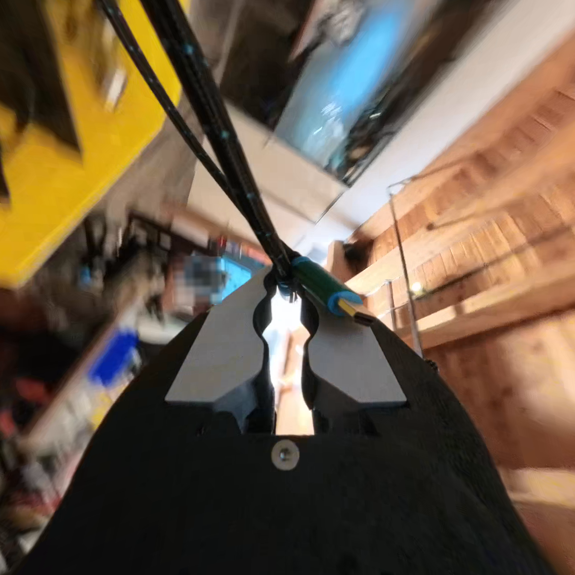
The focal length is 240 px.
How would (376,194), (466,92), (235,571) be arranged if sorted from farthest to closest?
(376,194) > (466,92) > (235,571)

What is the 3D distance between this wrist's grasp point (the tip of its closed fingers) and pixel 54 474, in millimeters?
2819

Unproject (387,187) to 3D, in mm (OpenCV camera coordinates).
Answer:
(1647, -1637, 3967)

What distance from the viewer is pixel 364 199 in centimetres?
421.4

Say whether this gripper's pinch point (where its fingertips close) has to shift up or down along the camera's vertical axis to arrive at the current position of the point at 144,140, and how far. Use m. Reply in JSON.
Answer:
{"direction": "up", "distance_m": 0.155}

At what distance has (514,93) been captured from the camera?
2.82m

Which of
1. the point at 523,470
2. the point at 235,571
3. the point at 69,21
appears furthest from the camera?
the point at 523,470

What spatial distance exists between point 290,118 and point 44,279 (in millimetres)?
3481

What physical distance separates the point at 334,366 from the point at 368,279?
396.0cm

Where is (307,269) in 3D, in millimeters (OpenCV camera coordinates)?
(8, -8, 101)

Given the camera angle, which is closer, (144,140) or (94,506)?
(94,506)

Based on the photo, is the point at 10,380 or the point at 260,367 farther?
the point at 10,380

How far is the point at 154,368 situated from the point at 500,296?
8.597 ft

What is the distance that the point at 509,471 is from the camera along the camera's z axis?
5.080 feet

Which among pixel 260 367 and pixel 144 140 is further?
pixel 144 140

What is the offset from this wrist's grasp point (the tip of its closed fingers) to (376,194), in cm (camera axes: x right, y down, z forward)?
(152.1, -156.3, 395.0)

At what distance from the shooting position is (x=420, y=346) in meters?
2.20

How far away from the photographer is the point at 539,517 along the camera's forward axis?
147.1 cm

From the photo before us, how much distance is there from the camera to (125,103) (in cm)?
26.7

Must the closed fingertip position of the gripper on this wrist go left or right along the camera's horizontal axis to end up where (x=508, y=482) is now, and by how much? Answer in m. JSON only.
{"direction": "right", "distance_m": 1.404}

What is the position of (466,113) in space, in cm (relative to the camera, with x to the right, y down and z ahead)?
(229.5, -222.2, 308.9)

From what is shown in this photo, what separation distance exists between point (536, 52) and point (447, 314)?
3.04 m

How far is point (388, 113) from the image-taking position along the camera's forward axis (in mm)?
3277

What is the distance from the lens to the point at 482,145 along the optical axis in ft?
10.63

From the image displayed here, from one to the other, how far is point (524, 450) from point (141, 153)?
393.0 centimetres

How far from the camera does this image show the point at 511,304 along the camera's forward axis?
1.99 metres
